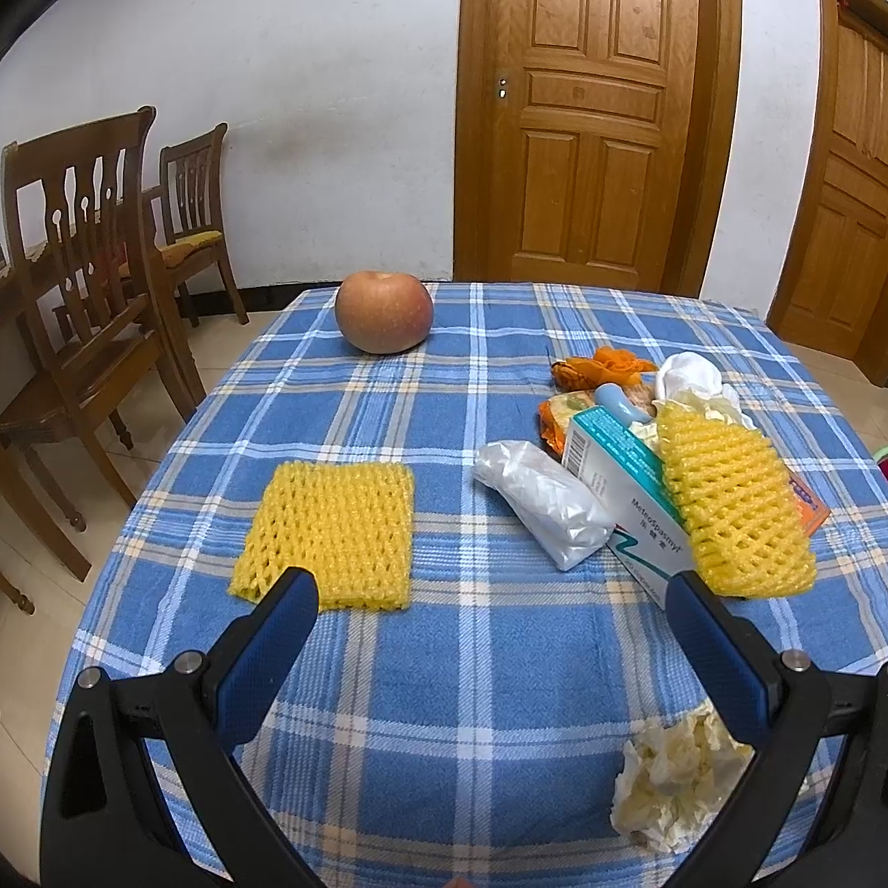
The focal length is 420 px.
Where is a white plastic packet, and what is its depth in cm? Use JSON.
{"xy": [553, 504], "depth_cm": 17.7}
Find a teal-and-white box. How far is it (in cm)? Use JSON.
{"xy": [606, 458], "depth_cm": 17.7}
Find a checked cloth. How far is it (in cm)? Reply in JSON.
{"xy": [455, 735], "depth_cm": 13.0}
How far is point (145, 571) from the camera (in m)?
0.165
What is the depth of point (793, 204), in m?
1.114
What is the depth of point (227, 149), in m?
1.107
